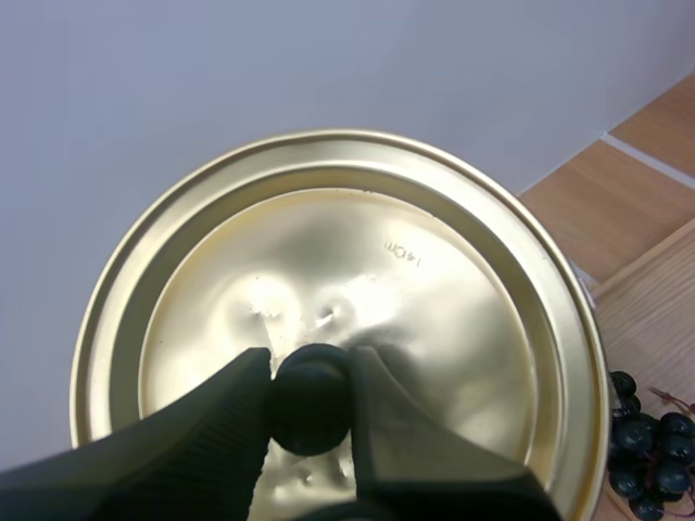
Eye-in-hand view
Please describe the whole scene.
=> A shiny, dented metal disc that looks like a pan lid fills most of the view, with a dark ball-like knob between two dark gripper fingers. A bunch of dark grapes lies at the lower right. The background is a plain pale surface on one side and light brown wood on the other.
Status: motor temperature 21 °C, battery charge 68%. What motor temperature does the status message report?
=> 21 °C
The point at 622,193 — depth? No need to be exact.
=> Approximately 47 centimetres.
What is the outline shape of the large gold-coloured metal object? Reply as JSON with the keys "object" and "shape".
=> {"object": "gold-coloured metal object", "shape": "round"}
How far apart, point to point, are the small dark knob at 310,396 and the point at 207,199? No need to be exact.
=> Approximately 8 centimetres.
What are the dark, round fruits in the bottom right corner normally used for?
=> They are normally used as food.
